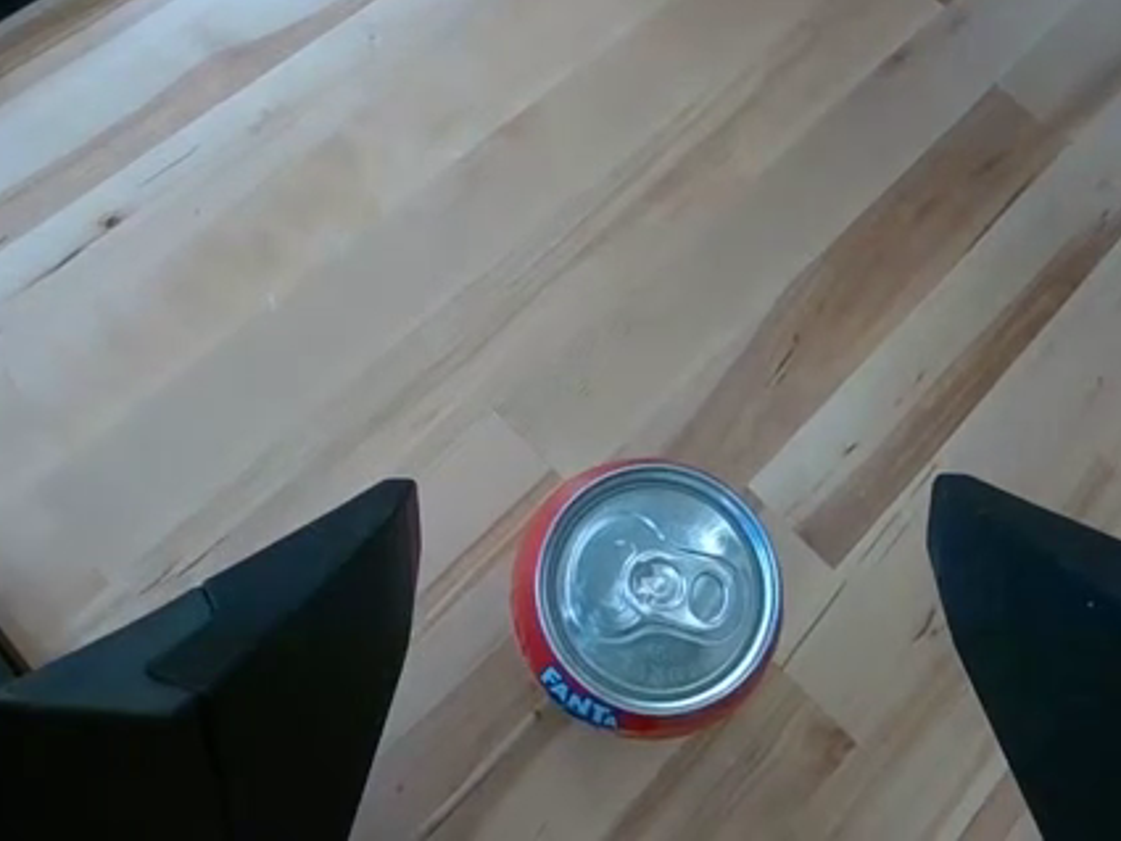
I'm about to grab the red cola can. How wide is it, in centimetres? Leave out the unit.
5.9

